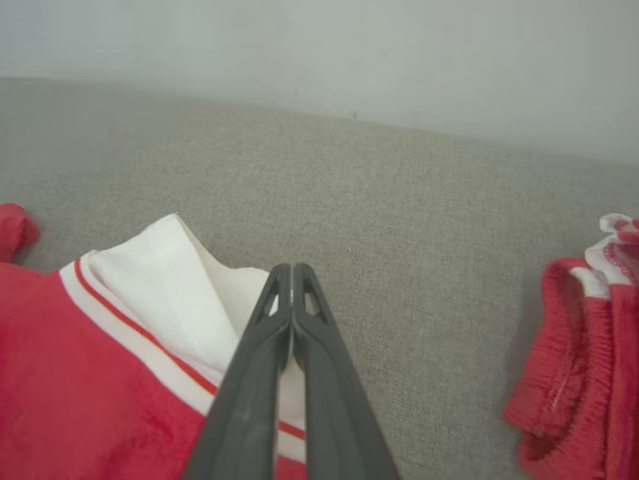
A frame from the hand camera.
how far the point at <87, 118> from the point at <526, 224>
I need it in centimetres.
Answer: 40.1 cm
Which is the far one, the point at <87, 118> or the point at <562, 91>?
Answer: The point at <562, 91>
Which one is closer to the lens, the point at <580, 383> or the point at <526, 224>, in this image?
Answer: The point at <580, 383>
